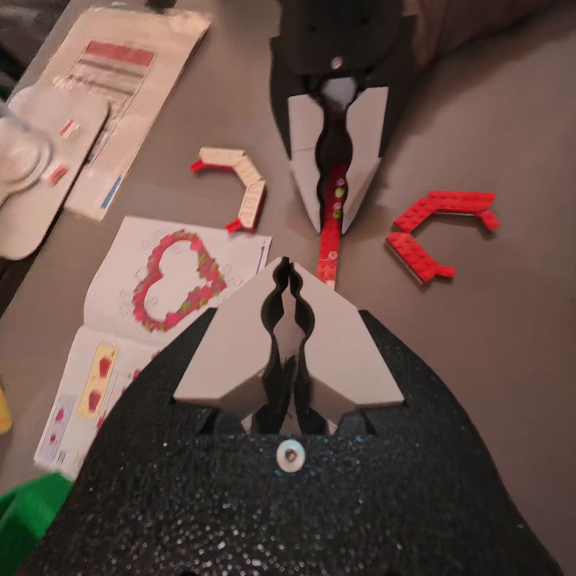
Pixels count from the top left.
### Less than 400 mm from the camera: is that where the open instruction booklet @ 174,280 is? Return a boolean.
True

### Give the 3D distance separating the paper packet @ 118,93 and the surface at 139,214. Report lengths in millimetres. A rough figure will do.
179 mm

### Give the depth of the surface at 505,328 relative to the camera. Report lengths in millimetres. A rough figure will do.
185 mm

